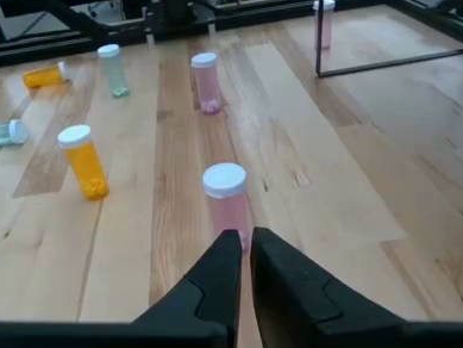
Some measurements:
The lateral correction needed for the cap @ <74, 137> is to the left.
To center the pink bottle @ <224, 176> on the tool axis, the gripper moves 2 mm left and 25 mm down.
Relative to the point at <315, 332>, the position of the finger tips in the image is higher.
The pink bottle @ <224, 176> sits 125 mm from the gripper's fingertips.
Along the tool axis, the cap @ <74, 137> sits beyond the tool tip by 195 mm.
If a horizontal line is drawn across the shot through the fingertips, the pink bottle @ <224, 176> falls above it.
